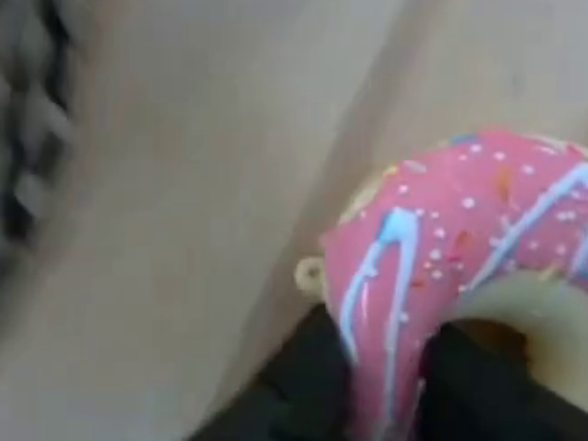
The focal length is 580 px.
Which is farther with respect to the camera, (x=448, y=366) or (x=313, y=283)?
(x=313, y=283)

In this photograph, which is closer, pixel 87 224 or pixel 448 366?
pixel 448 366

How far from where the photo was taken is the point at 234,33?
0.343 ft

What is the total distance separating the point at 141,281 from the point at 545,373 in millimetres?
76

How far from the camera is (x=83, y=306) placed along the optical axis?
4.15 inches

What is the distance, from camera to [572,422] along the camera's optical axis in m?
0.06

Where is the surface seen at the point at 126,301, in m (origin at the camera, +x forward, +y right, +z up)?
(0.107, -0.030, -0.015)

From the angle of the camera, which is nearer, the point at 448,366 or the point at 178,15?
the point at 448,366

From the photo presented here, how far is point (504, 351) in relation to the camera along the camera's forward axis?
106mm

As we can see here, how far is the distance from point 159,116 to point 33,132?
2.0 cm

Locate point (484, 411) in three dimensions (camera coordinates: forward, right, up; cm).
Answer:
(6.7, 2.3, -2.3)

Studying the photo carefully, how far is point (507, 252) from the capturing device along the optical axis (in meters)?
0.09

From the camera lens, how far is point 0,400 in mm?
105

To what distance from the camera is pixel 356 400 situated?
3.40 inches

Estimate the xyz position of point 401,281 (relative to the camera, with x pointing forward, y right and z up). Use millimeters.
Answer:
(87, 16, -9)

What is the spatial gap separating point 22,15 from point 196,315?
0.190ft

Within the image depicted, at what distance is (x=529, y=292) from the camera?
0.09 meters

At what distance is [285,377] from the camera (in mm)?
75

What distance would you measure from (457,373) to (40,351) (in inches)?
2.85

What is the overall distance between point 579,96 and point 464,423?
77mm
